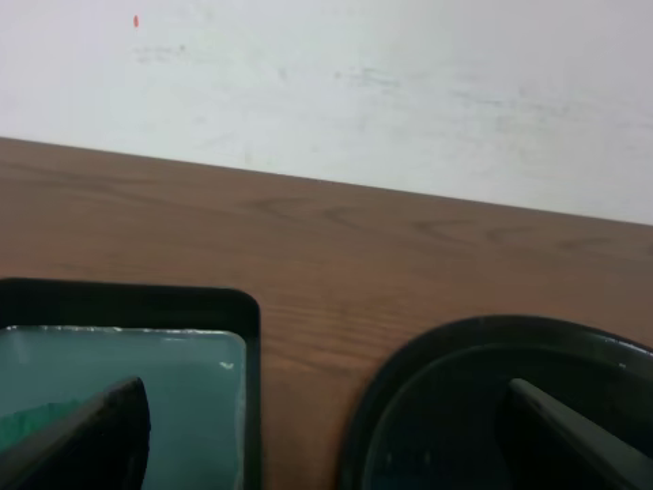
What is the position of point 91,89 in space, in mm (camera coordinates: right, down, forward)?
(-292, -194, 544)

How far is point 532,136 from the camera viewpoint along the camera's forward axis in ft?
1.94

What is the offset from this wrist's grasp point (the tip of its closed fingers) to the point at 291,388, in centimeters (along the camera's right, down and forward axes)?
(-2.2, 6.5, 20.8)

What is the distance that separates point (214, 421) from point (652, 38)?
0.65m

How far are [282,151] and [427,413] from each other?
0.40 m

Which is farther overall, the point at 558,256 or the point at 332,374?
the point at 558,256

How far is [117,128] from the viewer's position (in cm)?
56.9

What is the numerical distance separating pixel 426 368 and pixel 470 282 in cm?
14.9

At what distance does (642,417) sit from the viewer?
32.5cm

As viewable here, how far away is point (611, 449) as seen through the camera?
0.07 meters

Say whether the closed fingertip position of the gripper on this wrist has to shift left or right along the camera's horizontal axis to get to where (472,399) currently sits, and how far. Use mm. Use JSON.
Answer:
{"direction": "right", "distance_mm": 106}

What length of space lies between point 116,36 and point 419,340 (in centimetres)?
48.3

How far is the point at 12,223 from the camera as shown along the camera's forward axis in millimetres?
414

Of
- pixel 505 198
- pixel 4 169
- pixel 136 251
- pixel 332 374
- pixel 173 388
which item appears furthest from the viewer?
pixel 505 198

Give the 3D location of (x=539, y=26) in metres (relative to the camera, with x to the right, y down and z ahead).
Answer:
(0.253, -0.260, 0.523)

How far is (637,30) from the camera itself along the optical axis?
1.742ft

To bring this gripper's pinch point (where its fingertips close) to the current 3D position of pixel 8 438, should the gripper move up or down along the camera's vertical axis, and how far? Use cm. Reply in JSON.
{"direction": "down", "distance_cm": 6.2}

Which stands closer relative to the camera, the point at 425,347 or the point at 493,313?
the point at 425,347

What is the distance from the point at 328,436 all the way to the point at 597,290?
36.5 centimetres

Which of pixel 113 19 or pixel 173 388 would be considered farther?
pixel 113 19

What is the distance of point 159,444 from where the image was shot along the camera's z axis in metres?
0.25

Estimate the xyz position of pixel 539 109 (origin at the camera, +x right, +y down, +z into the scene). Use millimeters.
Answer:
(276, -176, 573)

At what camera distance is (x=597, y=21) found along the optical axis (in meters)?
0.52

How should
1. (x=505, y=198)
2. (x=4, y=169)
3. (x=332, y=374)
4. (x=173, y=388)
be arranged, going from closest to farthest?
(x=173, y=388) < (x=332, y=374) < (x=4, y=169) < (x=505, y=198)

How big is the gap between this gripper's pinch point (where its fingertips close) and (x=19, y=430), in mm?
205

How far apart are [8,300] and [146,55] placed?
13.92 inches

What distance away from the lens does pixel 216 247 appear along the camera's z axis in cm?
43.7
